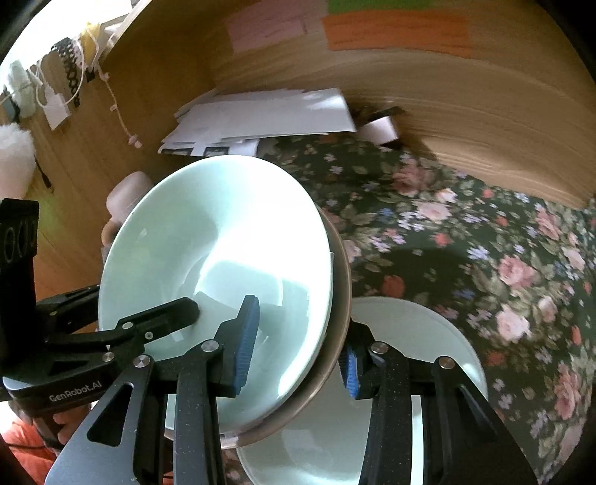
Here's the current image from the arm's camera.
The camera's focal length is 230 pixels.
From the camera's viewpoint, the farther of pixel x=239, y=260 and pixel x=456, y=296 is pixel x=456, y=296.
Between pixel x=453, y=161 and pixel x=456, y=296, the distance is 9 in.
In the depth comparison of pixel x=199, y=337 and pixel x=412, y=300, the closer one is pixel x=199, y=337.
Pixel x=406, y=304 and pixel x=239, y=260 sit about 5 in from each other.
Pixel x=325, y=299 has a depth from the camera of 3 in.
